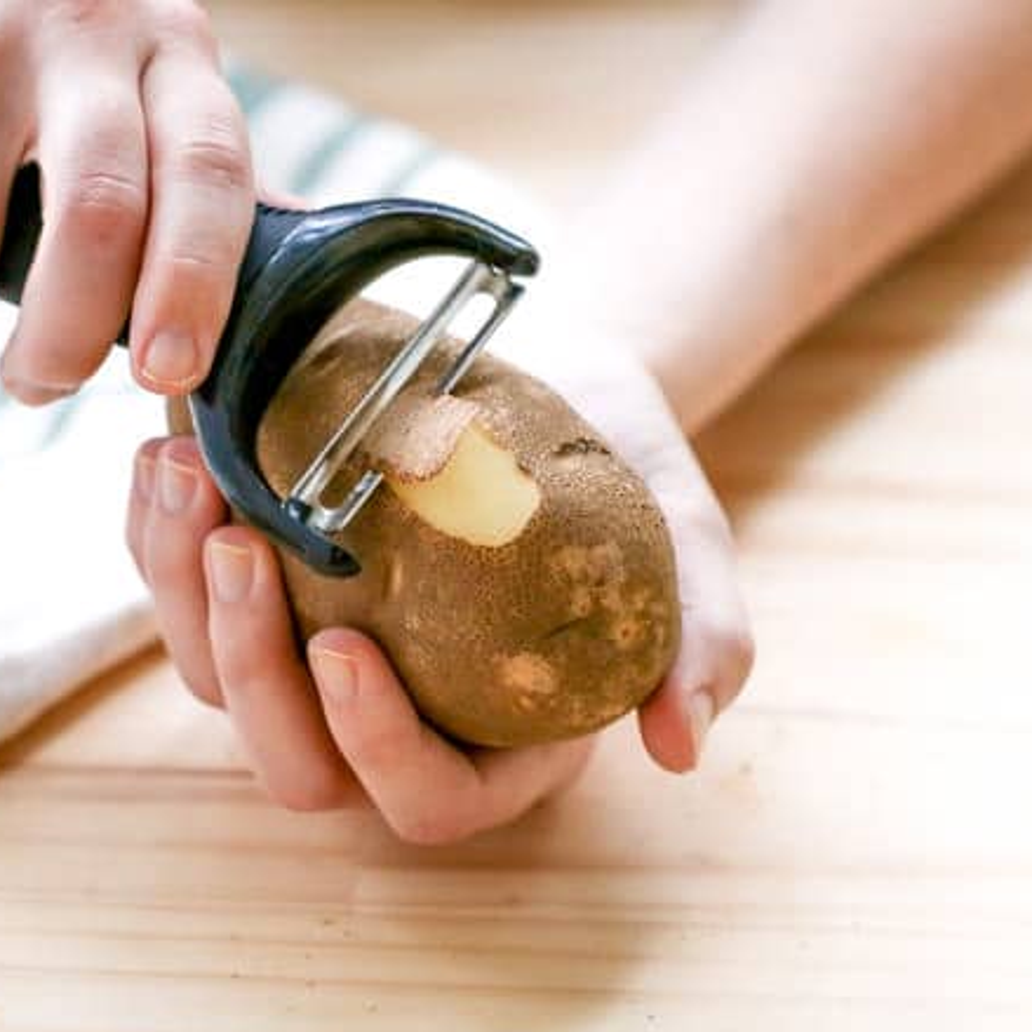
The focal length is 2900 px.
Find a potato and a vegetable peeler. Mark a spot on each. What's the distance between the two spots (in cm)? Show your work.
Potato: at (480, 544), depth ≈ 52.3 cm
Vegetable peeler: at (290, 320), depth ≈ 52.9 cm
Gap in the image plane ≈ 5.3 cm
Depth gap = 52.9 - 52.3 = 0.6 cm
Total distance = sqrt(gap in the image plane^2 + depth gap^2) = sqrt(5.3^2 + 0.6^2) = 5.3 cm
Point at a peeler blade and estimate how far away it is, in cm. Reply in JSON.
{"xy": [391, 389], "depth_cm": 52.4}
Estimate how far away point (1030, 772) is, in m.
0.59
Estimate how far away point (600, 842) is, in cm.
58.4
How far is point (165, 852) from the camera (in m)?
0.59
